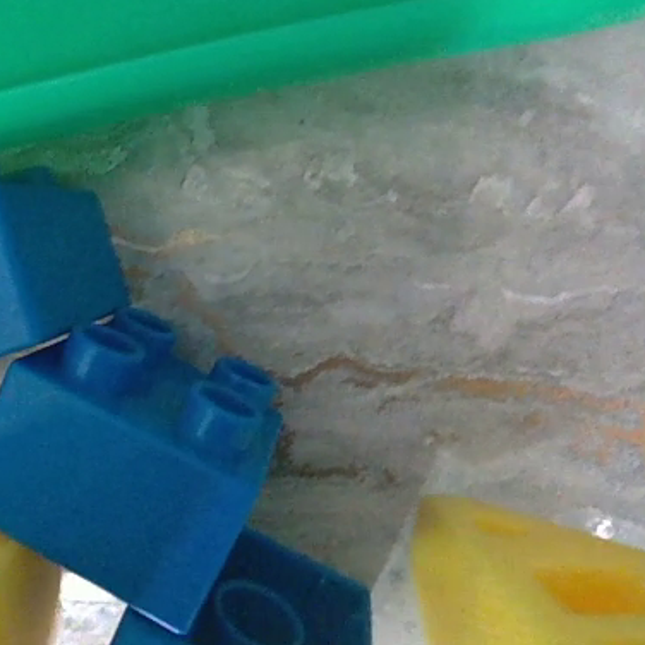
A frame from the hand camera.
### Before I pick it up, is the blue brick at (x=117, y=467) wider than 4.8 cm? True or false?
False.

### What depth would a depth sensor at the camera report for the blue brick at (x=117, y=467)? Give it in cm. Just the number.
7.1

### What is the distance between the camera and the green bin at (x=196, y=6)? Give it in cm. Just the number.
6.2

